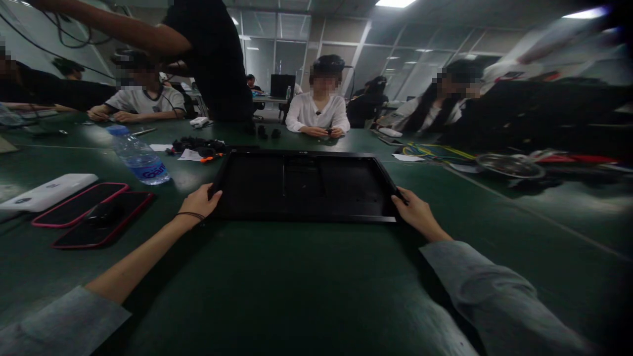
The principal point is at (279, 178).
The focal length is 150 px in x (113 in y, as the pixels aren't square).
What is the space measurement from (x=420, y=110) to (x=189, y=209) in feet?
5.96

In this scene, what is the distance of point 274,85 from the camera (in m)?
2.88

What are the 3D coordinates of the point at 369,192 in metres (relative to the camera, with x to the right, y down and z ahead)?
(0.244, 0.052, 0.417)

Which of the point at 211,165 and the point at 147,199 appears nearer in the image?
the point at 147,199

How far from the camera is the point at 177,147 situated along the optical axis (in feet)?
2.12

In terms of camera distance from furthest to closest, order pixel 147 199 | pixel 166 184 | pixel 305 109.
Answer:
1. pixel 305 109
2. pixel 166 184
3. pixel 147 199

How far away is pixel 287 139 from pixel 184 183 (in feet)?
2.11

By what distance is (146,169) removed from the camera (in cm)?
40.4

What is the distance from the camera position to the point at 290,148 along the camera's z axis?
79.7 cm

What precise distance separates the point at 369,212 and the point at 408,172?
45.9cm

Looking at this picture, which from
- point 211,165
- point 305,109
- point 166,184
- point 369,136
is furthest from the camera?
point 305,109

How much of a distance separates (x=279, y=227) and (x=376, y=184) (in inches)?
12.85

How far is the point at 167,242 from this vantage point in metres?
0.24

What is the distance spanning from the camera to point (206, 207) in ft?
1.02

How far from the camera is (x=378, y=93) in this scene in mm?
2230

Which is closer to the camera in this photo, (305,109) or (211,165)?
(211,165)

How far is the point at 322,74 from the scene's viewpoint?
970mm

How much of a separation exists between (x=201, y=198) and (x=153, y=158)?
0.23 m

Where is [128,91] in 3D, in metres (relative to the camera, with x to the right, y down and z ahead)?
(-1.224, -0.918, 1.240)

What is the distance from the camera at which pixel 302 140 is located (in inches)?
36.04

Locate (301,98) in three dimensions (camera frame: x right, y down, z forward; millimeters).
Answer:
(159, -734, 1084)

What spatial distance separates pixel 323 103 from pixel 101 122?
59.29 inches
